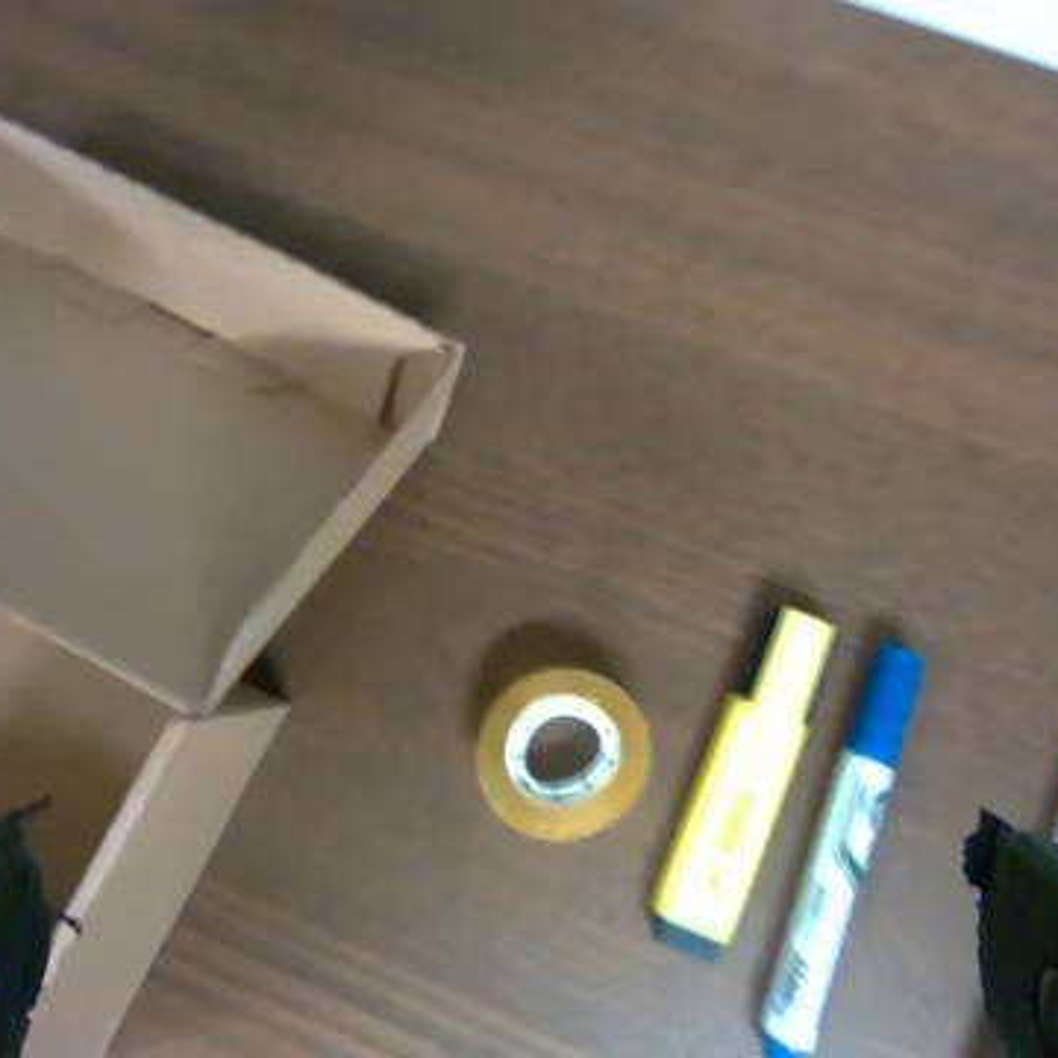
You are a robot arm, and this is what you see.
(1) Which way should a virtual pan shift the view, left or right, so that the box located at (7, 430) drifts toward the centre?
Solution: left
(2) A card covers exactly one half of the image, left or right. Which half must it be if the part of the box located at (7, 430) is hidden?
Solution: left
